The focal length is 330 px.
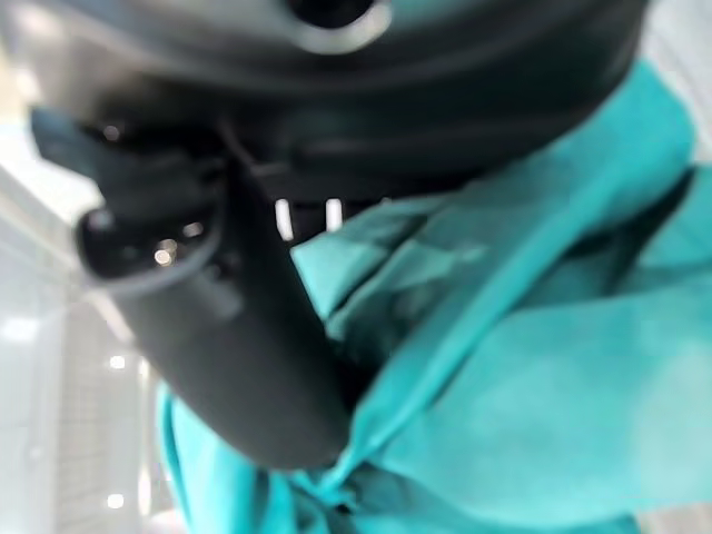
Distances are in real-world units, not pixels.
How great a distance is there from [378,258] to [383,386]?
3.4cm

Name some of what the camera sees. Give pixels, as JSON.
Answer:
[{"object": "teal cloth", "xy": [534, 378]}]

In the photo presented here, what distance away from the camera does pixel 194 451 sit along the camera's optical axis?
9.6 centimetres

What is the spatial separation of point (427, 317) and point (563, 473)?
47 millimetres

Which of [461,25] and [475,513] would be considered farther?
[475,513]

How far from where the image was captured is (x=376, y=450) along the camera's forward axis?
0.08 m

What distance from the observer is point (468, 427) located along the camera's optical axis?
0.08m

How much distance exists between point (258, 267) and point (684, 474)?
3.81 inches

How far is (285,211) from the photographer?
119 millimetres

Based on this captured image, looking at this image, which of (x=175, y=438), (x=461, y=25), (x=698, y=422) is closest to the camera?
(x=461, y=25)

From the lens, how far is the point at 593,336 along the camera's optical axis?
80mm

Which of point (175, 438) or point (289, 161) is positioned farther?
point (175, 438)

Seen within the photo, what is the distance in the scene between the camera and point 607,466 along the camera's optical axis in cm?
7.4

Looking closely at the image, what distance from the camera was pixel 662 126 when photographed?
0.08 meters

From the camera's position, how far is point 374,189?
0.08 meters

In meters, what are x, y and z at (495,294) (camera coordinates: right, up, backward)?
(0.032, -0.004, -0.077)

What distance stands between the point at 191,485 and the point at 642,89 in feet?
0.51

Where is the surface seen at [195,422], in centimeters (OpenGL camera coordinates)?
(-4.5, -4.0, -9.4)
